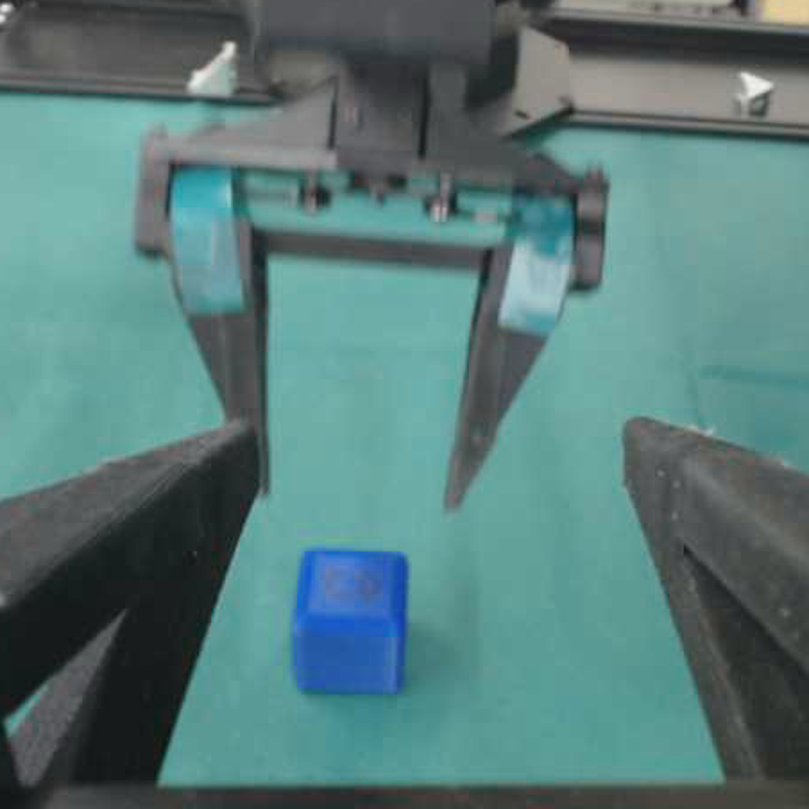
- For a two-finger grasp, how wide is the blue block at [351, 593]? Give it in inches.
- Roughly 1.5 in.
